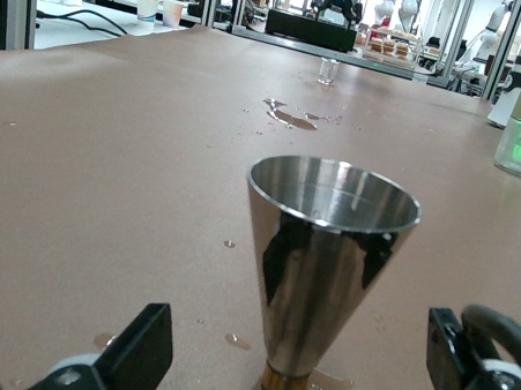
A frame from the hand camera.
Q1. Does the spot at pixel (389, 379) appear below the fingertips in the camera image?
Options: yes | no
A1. yes

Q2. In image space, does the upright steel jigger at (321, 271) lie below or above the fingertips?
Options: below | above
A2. above

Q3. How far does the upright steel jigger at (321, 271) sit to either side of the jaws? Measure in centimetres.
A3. 0.9 cm to the right.

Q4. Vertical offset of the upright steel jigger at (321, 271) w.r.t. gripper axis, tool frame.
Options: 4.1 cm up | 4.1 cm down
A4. 4.1 cm up

